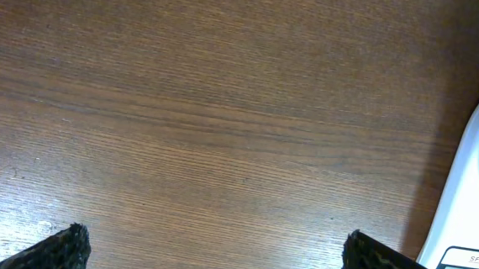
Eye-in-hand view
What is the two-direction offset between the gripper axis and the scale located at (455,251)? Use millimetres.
184 millimeters right and 94 millimeters down.

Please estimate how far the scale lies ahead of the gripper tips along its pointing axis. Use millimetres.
85 millimeters.

